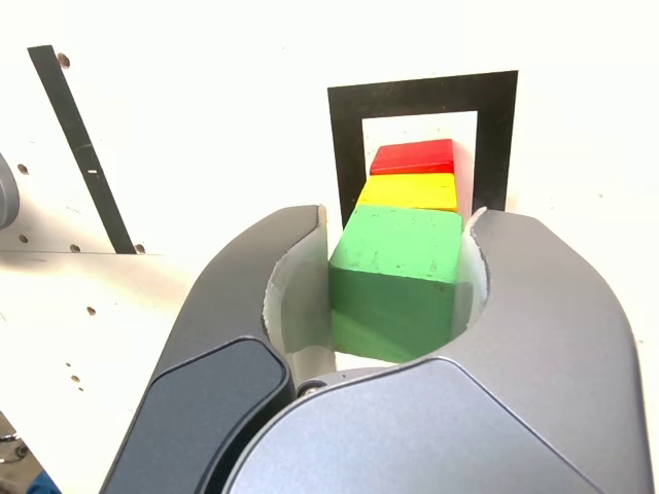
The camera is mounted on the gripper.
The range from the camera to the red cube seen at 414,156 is 20.3 cm.
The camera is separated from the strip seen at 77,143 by 27.9 cm.
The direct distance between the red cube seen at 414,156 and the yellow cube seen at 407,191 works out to 3.6 cm.
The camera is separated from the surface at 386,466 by 5.0 cm.
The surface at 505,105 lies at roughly 20.7 cm from the camera.
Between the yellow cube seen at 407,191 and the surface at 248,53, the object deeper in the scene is the surface at 248,53.
